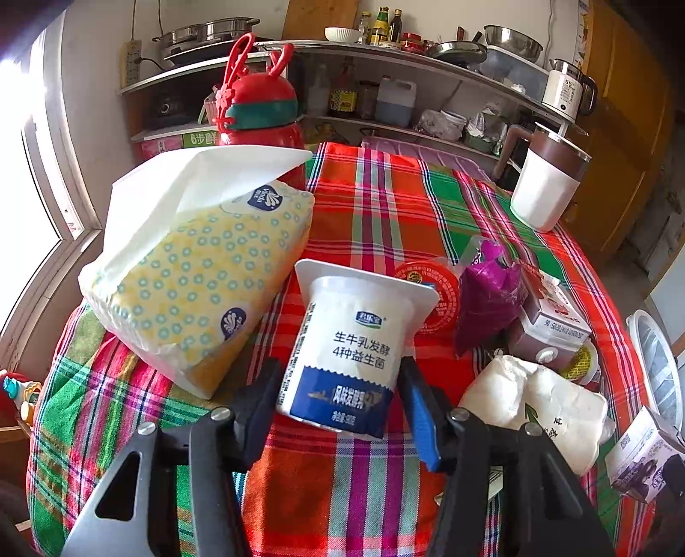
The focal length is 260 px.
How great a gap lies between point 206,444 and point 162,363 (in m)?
0.054

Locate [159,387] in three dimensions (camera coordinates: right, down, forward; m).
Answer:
(-0.100, 0.052, 0.116)

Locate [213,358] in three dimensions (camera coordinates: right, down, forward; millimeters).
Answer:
(-55, 28, 104)

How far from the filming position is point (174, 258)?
107 mm

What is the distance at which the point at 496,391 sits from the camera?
102 millimetres

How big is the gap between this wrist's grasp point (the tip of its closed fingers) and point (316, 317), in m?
0.038

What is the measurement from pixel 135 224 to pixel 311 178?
0.689ft

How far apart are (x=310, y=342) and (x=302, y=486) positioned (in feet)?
0.234

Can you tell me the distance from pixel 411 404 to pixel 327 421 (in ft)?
0.108

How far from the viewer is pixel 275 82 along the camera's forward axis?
0.145 metres

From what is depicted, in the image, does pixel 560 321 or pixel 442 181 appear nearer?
pixel 560 321

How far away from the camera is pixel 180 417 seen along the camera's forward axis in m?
0.109

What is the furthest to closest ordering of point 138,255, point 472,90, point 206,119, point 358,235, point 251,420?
point 472,90, point 206,119, point 358,235, point 138,255, point 251,420

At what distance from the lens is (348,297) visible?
0.342 feet

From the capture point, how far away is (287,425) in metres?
0.116

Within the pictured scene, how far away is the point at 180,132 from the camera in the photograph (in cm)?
74.8

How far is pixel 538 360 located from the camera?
0.125m

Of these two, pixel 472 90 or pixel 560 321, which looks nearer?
pixel 560 321

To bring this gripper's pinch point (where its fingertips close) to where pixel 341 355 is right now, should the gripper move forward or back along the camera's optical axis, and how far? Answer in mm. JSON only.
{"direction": "back", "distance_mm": 38}

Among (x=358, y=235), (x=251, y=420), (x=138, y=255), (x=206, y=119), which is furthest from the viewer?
(x=206, y=119)

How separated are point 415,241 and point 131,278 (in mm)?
207

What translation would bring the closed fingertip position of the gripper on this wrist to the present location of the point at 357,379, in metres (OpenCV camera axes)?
(0.007, -0.005, -0.042)

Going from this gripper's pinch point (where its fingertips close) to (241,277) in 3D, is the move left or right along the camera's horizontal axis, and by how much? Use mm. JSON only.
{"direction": "left", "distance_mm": 46}

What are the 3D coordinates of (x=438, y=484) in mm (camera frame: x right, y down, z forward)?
(50, 96, 101)

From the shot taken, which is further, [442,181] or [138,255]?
[442,181]

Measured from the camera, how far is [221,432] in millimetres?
67

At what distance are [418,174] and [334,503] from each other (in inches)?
13.41
